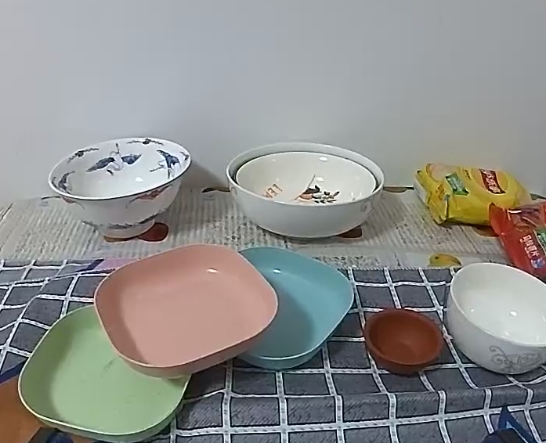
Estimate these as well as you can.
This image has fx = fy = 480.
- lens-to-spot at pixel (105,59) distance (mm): 608
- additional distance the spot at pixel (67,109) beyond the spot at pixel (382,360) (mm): 248
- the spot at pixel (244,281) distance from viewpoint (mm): 422
